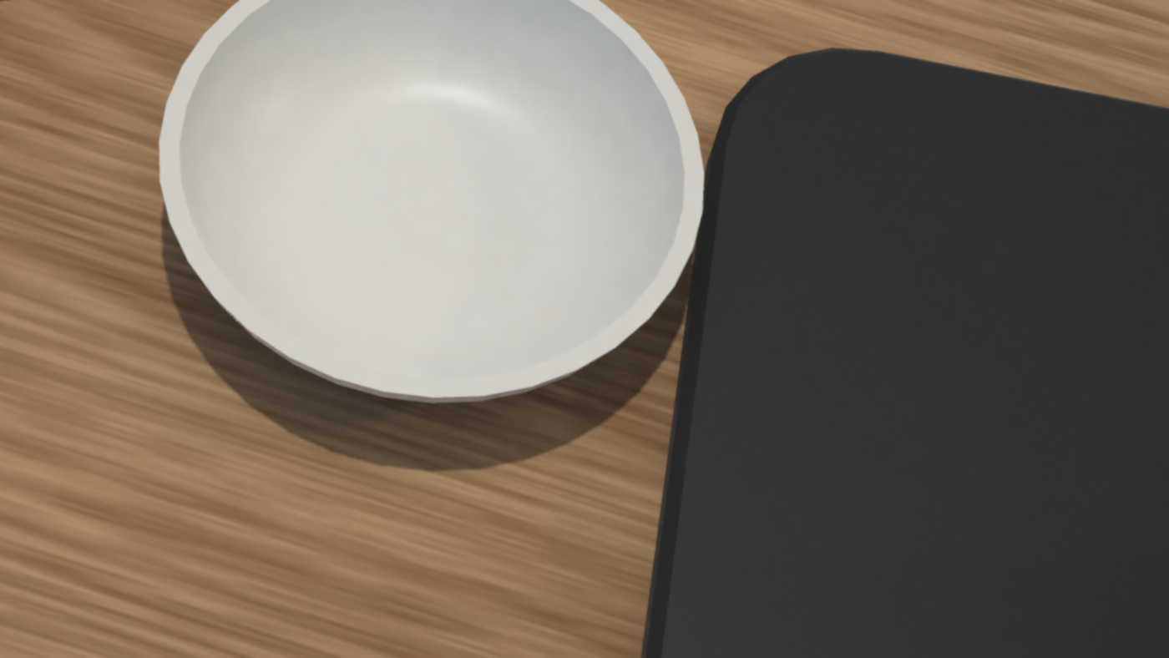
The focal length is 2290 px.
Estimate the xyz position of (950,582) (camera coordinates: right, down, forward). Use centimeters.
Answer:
(5.3, 3.7, 33.3)

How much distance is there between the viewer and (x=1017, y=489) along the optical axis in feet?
1.122

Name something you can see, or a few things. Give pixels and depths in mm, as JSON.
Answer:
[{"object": "bowl", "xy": [432, 187], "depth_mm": 362}]

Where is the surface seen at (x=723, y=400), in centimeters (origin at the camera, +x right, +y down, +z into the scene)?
(2.1, 1.1, 34.3)

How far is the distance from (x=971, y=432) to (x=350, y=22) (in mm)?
117

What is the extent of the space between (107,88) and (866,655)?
0.494ft

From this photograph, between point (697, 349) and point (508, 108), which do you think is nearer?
point (697, 349)

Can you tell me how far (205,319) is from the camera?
0.349 meters

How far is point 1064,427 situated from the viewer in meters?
0.349

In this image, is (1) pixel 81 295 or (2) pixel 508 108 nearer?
(1) pixel 81 295

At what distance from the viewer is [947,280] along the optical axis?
1.179 feet

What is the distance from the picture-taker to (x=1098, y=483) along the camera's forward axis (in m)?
0.345

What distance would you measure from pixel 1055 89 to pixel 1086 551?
0.278 feet

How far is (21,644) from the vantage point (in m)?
0.319

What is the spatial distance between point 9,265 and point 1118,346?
17.2cm

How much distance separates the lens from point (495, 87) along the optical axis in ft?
1.217

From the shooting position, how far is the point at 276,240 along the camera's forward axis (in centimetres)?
35.2
